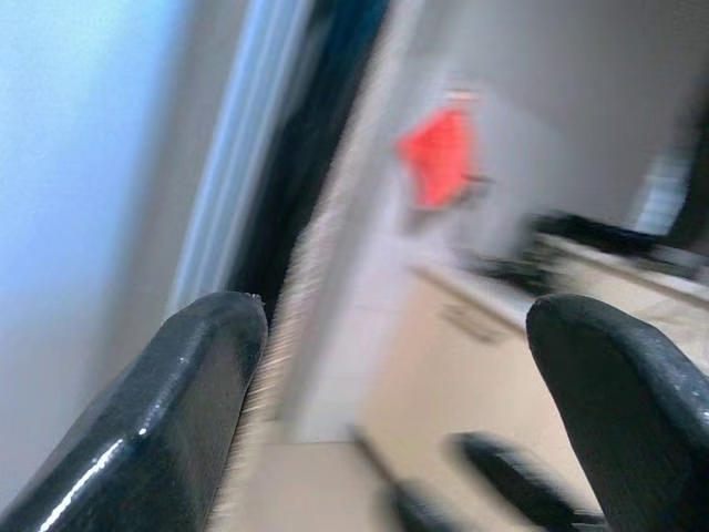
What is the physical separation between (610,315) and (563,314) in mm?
10

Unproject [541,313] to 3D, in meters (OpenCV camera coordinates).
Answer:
(0.040, 0.010, 0.097)

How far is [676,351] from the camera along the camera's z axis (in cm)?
6.8

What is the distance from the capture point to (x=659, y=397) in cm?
6.2

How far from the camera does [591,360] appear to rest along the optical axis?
0.258 ft

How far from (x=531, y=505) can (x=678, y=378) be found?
18.6 centimetres

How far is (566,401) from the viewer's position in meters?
0.09

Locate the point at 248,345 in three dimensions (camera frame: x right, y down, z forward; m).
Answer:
(-0.021, 0.015, 0.087)

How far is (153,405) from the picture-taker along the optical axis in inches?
2.35

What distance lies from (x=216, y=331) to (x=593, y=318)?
0.214 ft

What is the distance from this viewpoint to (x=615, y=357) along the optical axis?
72 mm

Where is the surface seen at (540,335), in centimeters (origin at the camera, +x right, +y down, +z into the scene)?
(4.0, 1.5, 9.8)

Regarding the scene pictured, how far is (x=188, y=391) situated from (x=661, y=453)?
0.07 m

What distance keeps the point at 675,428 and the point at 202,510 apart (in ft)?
0.23

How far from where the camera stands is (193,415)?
0.07 m

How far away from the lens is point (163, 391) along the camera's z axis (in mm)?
61

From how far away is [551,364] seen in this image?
0.09m

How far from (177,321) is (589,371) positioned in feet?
0.23
